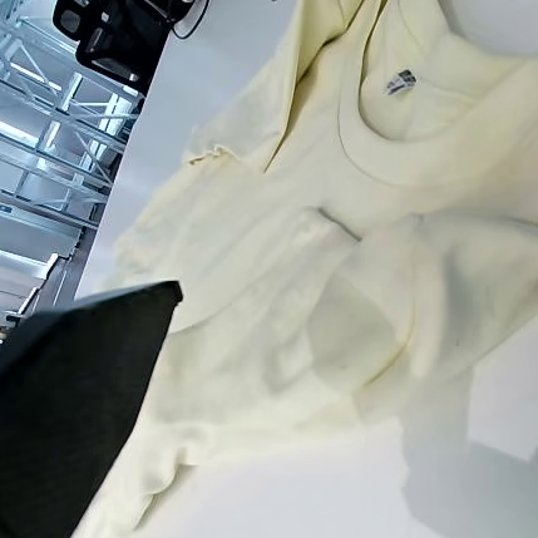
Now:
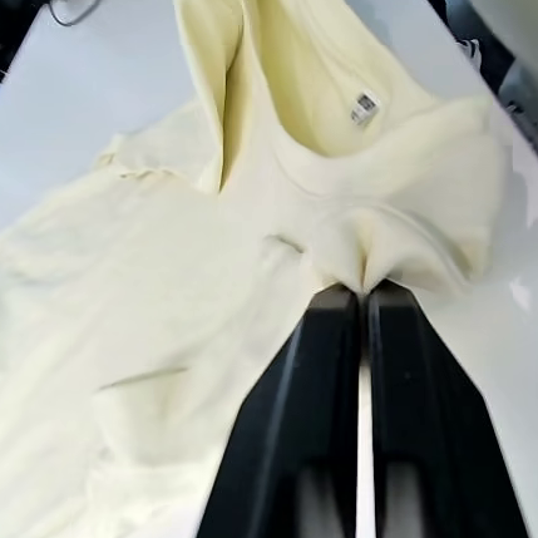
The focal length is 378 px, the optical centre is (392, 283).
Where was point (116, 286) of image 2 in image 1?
[222, 267]
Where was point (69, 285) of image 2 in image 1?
[190, 272]
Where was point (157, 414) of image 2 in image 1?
[249, 386]
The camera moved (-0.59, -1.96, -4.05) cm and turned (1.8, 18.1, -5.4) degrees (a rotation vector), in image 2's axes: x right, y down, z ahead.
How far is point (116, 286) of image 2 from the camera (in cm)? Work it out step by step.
Match in image 1: (222, 267)
Lens distortion: small
Without the rotation = (222, 267) rotated by (-1.8, -18.1, 5.4) degrees = (51, 251)
Parallax in x = 51 - 116 = -65 px
Pixels from centre = 51 - 392 = -341 px
Depth = (focal length * move right - pixels from centre * move ahead) / parallax = (378 * (-0.59) - (-341) * (-4.05)) / (-65) = (-223.02 - 1381.05) / (-65) = -1604.07 / (-65) = 24.7 cm
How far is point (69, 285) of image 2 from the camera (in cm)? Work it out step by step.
Match in image 1: (190, 272)
Lens distortion: small
Without the rotation = (190, 272) rotated by (-1.8, -18.1, 5.4) degrees = (0, 252)
Parallax in x = 0 - 69 = -69 px
Pixels from centre = 0 - 392 = -392 px
Depth = (focal length * move right - pixels from centre * move ahead) / parallax = (378 * (-0.59) - (-392) * (-4.05)) / (-69) = (-223.02 - 1587.6) / (-69) = -1810.62 / (-69) = 26.2 cm
